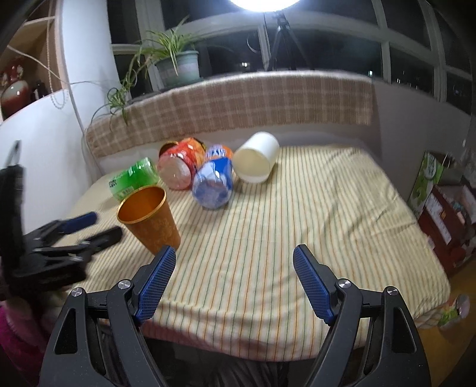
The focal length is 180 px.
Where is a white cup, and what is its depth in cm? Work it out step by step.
Pixel: (253, 160)
Edge pixels: (238, 148), (273, 165)
Size in pixels = √((273 − 238)² + (165 − 148)²) = 39 px
Actual size ≈ 6.7 cm
Depth = focal length × actual size ÷ size in pixels = 180 × 6.7 ÷ 39 = 30.9 cm
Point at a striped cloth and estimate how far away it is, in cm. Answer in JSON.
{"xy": [233, 297], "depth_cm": 18.1}
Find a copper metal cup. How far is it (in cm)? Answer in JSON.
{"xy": [139, 211], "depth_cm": 23.5}
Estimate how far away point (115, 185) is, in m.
0.35
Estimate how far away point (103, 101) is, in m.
0.55
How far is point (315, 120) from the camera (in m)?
0.40
